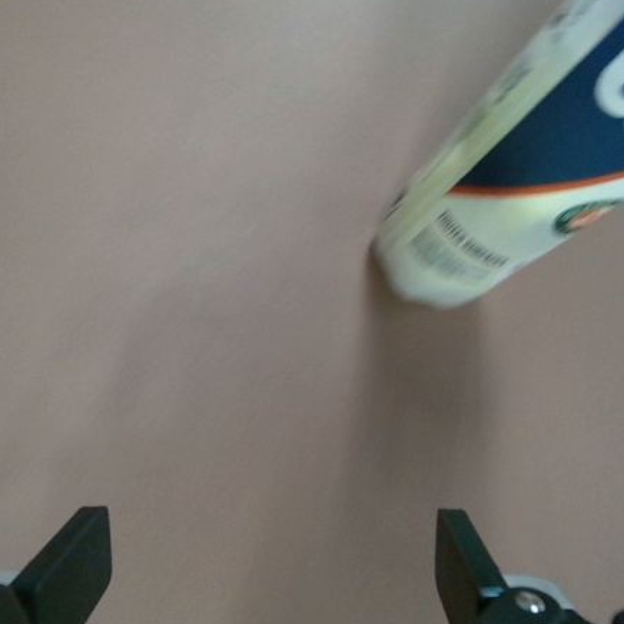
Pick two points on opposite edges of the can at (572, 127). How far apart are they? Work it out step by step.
Actual span ~ 6.6 cm
Opposite edges: (523, 50), (620, 202)
Apparent span = sqrt((620 - 523)**2 + (202 - 50)**2) = 180 px
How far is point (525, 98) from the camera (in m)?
0.197
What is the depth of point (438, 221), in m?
0.260
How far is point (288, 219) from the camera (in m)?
0.313
